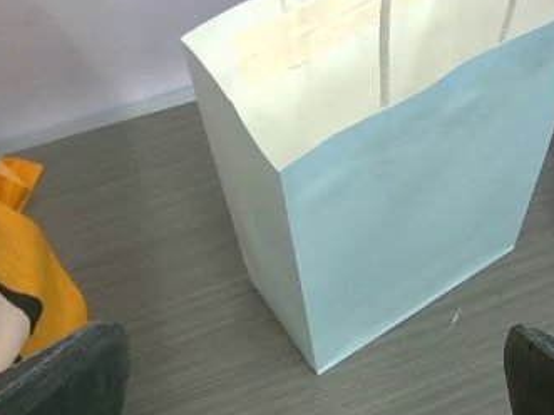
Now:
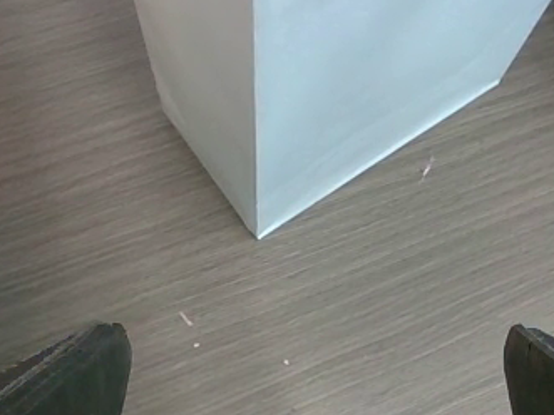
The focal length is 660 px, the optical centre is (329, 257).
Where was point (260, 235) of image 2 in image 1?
[319, 371]
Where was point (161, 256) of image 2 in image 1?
[243, 388]
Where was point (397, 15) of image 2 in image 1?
[396, 205]
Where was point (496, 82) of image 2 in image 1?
[511, 247]
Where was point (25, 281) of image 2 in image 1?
[142, 406]
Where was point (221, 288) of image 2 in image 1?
[289, 413]
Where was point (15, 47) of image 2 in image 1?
[147, 235]
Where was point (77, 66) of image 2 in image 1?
[189, 247]
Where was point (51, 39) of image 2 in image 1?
[171, 229]
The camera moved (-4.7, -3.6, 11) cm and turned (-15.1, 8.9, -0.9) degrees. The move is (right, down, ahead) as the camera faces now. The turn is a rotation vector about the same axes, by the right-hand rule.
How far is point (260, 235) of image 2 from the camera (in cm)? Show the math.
In image 1: (319, 371)
Lens distortion: small
Corrected for the turn = (319, 371) rotated by (15.1, -8.9, 0.9) degrees = (215, 195)
Parallax in x = 215 - 260 = -45 px
Pixels from centre = 215 - 329 = -114 px
Depth = (focal length × move right - pixels from centre × move ahead) / parallax = (660 × (-4.7) - (-114) × 11) / (-45) = (-3102 - (-1254)) / (-45) = -1848 / (-45) = 41.1 cm
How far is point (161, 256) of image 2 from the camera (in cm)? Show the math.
In image 1: (243, 388)
Lens distortion: small
Corrected for the turn = (243, 388) rotated by (15.1, -8.9, 0.9) degrees = (137, 211)
Parallax in y = 211 - 256 = -45 px
Pixels from centre = 211 - 257 = -46 px
Depth = (focal length × move down - pixels from centre × move ahead) / parallax = (660 × (-3.6) - (-46) × 11) / (-45) = (-2376 - (-506)) / (-45) = -1870 / (-45) = 41.6 cm
